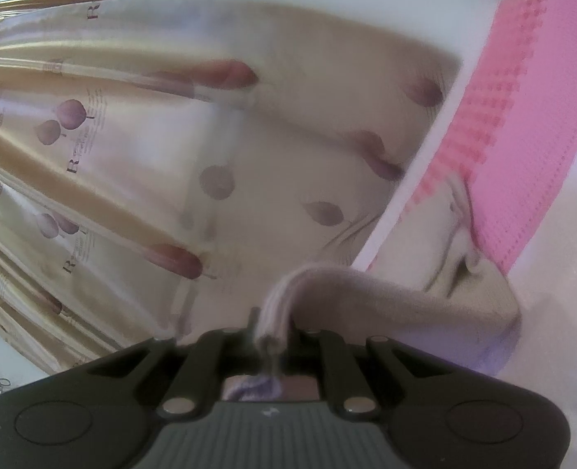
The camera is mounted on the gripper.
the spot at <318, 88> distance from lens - 0.475 meters
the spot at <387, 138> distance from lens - 0.496 meters
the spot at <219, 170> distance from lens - 0.608 meters
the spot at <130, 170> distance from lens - 0.636 meters
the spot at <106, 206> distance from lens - 0.642 meters
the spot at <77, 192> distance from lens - 0.633 meters
